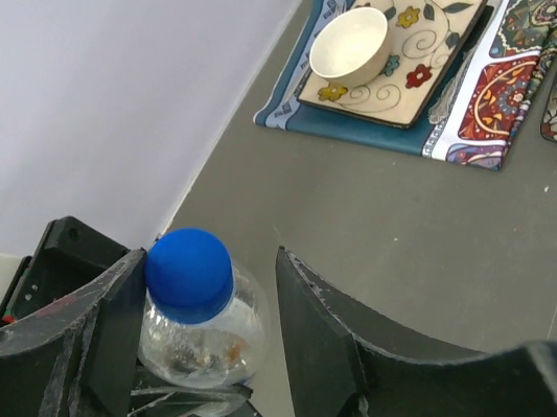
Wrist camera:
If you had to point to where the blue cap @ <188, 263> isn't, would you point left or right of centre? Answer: Right
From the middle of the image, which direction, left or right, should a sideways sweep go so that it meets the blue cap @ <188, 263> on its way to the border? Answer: Left
